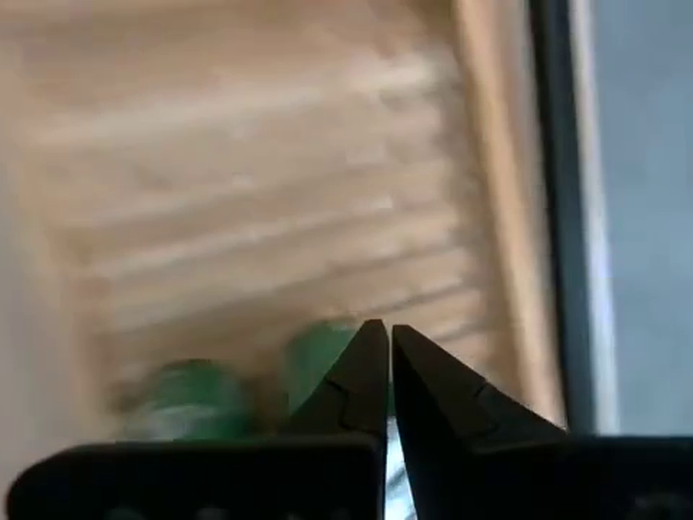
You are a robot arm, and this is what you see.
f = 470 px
How far into the scene is the spot at pixel (96,172), counting from the camera?
[a] 8.8 inches
[b] 12.8 inches
a
Distance to the spot at pixel (552,319) exceeds distance to the spot at pixel (9,305) by how much?
[a] 1.8 inches
[b] 2.6 inches
[c] 3.7 inches
[d] 5.2 inches
b
The spot at pixel (579,341): less than 20 inches from camera?
[a] No
[b] Yes
b
If you measured from the camera, would the spot at pixel (513,254) or the spot at pixel (250,126) be closer?
[a] the spot at pixel (250,126)
[b] the spot at pixel (513,254)
a
